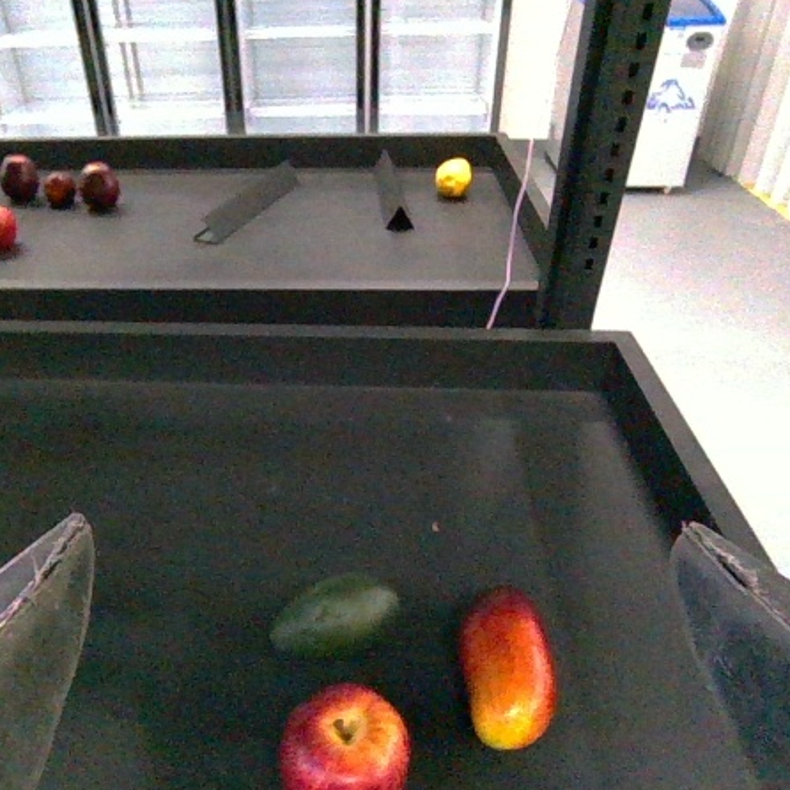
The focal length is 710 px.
What forward distance along the gripper's axis separates the fingertips from the apple at (342, 744)? Answer in centimetres. A rough figure will do.
Projected onto the approach axis, the distance from the fingertips to the apple at (342, 744) comes to 18 cm.

Up or down in my own frame, to aim at the apple at (342, 744)?
In this camera frame, the fingers aim at the apple at (342, 744) once they move down.

